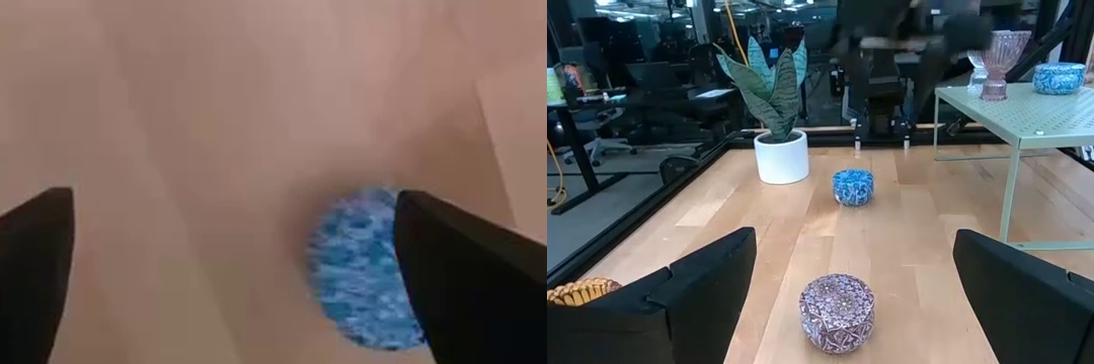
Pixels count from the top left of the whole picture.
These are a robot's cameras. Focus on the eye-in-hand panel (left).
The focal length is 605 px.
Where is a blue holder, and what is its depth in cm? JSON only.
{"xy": [364, 269], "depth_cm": 23.3}
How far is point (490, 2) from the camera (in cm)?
25.3
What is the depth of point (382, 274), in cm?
23.1
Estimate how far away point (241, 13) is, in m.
0.251
